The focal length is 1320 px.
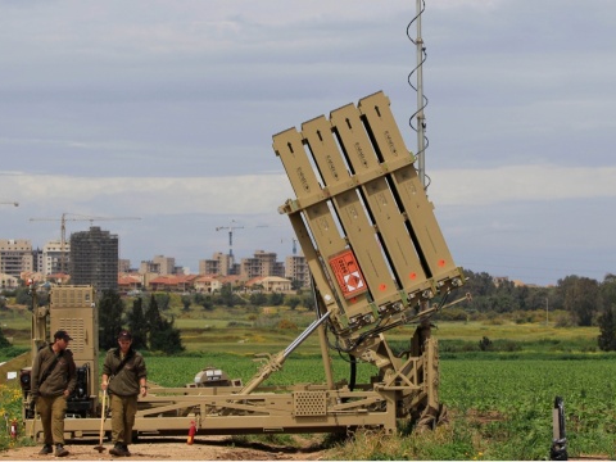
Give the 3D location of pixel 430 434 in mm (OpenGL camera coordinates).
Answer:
(1973, -3274, -21311)

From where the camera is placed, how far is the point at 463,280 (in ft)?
72.0

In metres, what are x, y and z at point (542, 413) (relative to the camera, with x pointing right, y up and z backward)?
(5.09, -3.97, -28.79)

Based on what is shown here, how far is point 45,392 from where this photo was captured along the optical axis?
19287 millimetres

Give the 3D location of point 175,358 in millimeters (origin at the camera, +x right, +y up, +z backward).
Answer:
(-7411, -7124, -73764)

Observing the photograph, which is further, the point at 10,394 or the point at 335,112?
the point at 10,394

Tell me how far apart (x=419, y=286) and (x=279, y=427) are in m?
3.27

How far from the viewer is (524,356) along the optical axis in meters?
79.8

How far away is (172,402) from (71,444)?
1.78m

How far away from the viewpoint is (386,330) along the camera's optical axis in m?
22.3

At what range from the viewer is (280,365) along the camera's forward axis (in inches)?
897

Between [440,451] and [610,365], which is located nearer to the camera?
[440,451]

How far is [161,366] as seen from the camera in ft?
202

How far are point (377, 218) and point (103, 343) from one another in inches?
2193

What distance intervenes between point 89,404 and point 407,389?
523 cm

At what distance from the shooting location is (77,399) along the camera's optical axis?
21.6 m

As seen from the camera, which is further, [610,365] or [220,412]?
[610,365]

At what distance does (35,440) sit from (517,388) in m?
24.0

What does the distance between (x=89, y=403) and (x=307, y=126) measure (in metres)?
5.80

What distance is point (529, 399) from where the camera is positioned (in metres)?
34.5

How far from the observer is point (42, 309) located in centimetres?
2180

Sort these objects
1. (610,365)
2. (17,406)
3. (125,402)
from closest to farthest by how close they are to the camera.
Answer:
(125,402) → (17,406) → (610,365)

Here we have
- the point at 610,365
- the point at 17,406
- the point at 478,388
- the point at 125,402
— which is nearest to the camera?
the point at 125,402
